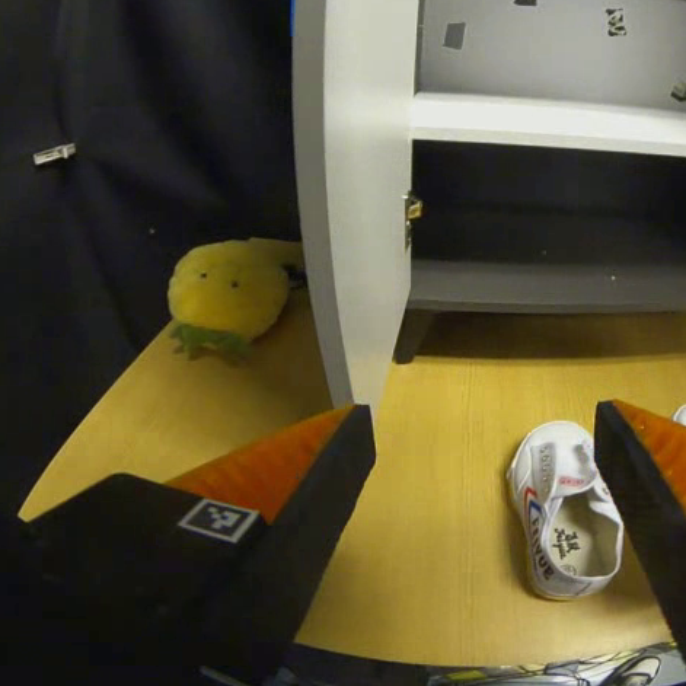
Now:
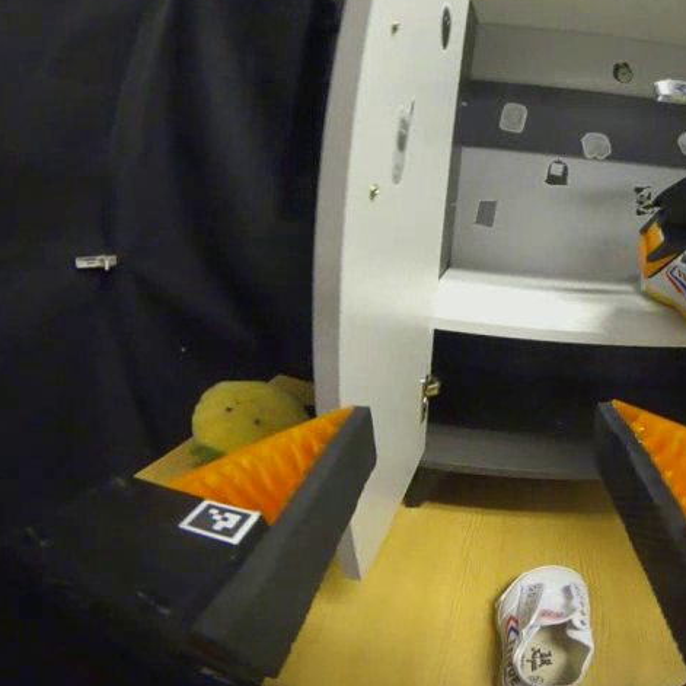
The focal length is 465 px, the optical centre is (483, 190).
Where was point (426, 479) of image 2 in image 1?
[415, 323]
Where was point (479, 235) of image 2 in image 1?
[448, 56]
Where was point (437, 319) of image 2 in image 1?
[417, 134]
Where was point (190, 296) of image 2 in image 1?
[155, 173]
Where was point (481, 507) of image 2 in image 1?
[474, 350]
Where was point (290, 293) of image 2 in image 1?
[257, 151]
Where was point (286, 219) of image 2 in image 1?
[246, 74]
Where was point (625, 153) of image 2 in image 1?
out of view
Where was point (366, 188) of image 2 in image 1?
out of view
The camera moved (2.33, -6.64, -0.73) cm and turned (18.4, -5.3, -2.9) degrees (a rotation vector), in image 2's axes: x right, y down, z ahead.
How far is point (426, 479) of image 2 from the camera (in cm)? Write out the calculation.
Same point in image 1: (415, 323)
Lens distortion: too large to triangulate
Depth by eye ≈ 46.2 cm
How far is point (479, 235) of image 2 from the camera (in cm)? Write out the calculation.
Same point in image 1: (448, 56)
Lens distortion: too large to triangulate
Depth by eye ≈ 72.6 cm
